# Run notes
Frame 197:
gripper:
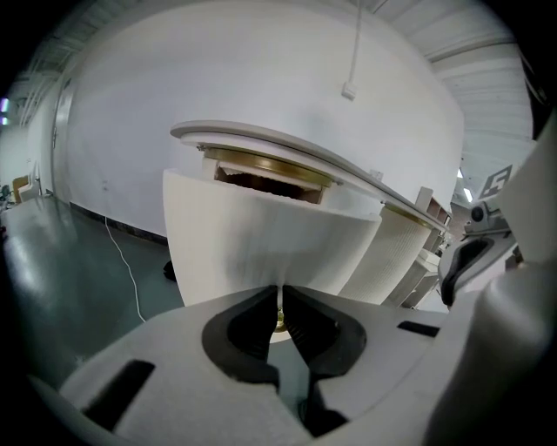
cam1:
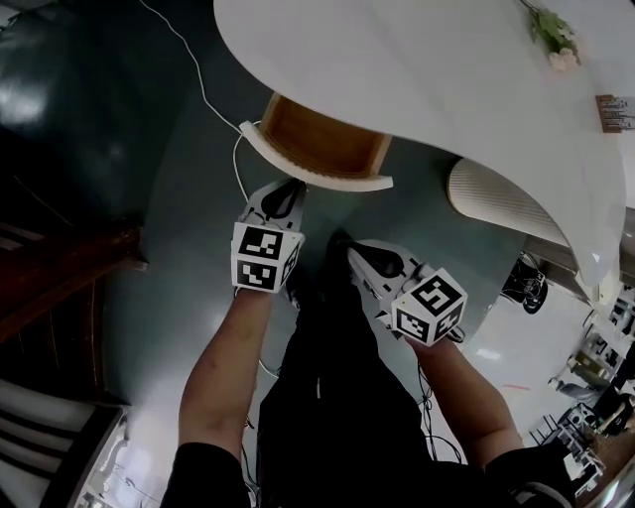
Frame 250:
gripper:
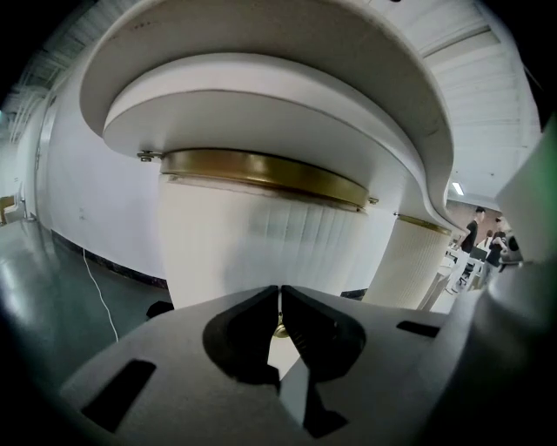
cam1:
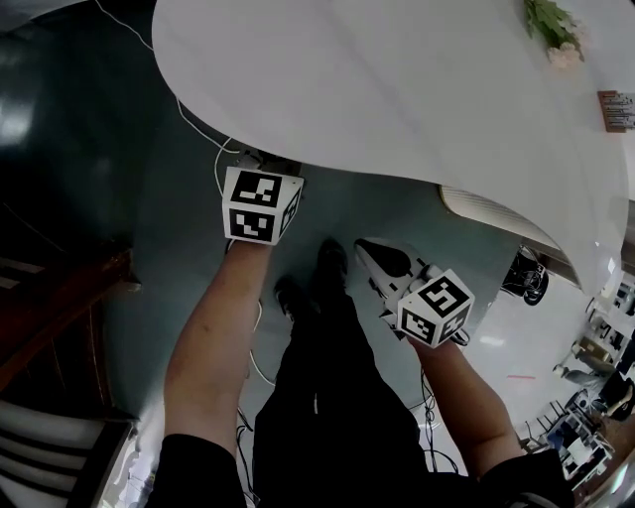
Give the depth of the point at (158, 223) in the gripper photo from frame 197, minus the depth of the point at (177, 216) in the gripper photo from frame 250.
26.8 inches

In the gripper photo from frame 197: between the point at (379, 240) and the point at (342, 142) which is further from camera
The point at (342, 142)

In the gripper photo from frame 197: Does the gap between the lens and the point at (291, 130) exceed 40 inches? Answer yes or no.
No

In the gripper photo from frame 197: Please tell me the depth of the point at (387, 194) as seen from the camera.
10.2 inches

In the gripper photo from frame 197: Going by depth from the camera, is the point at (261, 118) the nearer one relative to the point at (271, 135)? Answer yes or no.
No

